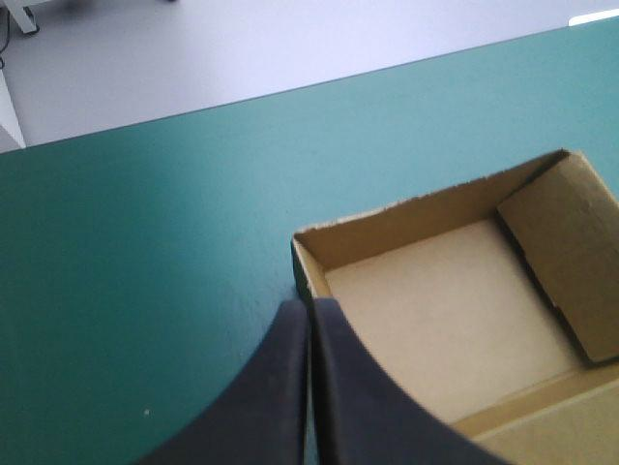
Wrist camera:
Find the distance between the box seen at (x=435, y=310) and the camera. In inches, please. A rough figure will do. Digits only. 19
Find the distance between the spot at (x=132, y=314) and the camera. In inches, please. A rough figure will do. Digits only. 20
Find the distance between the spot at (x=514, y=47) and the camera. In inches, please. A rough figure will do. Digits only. 26
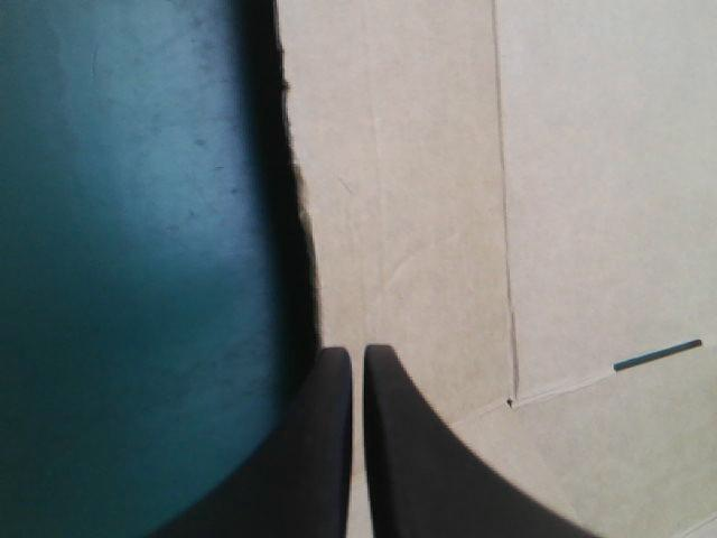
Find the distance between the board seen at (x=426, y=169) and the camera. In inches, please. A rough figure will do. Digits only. 9
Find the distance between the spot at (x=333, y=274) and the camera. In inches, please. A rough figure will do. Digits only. 8
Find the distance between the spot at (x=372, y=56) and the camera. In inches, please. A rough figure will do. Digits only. 8
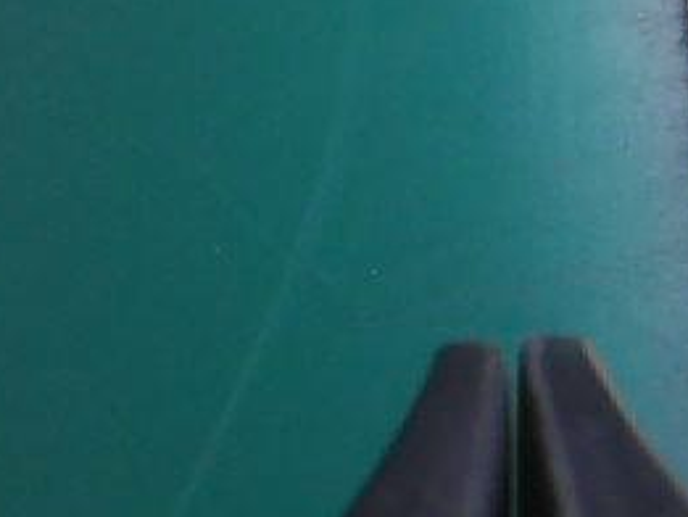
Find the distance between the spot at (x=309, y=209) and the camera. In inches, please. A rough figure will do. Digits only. 16
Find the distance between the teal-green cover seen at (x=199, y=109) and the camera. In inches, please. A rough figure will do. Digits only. 18
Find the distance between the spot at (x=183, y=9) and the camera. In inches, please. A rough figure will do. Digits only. 20
